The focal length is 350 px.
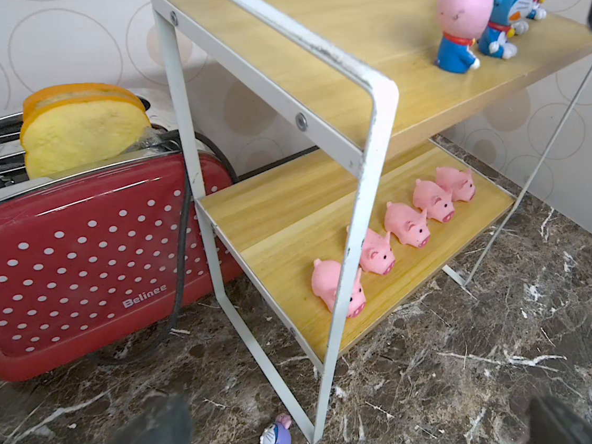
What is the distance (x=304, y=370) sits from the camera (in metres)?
0.418

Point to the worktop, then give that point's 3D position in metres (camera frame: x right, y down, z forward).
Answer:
(485, 362), at (0.239, 0.165, 0.414)

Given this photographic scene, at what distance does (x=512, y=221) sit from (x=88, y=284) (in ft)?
2.021

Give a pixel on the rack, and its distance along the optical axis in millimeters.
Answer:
[369,159], 128 millimeters

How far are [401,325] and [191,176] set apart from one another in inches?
12.01

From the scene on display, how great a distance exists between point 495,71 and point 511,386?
0.370 m

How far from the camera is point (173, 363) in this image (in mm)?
431

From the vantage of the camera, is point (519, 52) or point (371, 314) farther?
point (371, 314)

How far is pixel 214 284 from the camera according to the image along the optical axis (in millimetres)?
461

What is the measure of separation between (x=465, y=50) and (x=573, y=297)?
1.591 ft

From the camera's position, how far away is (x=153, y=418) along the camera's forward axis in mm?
90

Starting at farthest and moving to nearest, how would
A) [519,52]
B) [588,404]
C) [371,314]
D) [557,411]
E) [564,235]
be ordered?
[564,235] > [588,404] > [371,314] > [519,52] > [557,411]

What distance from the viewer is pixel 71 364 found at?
43.4cm

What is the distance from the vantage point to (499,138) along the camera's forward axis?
0.711 m

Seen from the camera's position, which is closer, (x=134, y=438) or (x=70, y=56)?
(x=134, y=438)

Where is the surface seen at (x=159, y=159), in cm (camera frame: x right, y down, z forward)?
(-12.2, -5.5, 35.6)

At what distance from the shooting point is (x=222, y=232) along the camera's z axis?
1.112 ft

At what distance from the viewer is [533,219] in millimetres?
579

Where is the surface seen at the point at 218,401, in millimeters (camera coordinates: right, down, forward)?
(-77, 178, 401)
